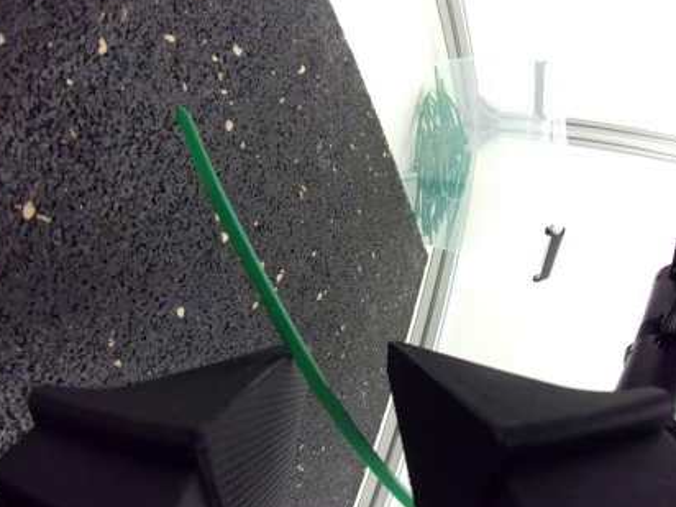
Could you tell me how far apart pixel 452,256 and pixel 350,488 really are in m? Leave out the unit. 0.382
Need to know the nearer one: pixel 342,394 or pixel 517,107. pixel 342,394
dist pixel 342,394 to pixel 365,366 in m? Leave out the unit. 0.048
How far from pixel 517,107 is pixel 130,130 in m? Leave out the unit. 0.391
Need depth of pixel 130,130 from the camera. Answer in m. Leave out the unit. 0.110
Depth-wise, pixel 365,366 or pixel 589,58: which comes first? pixel 365,366
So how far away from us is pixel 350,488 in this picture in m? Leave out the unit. 0.366
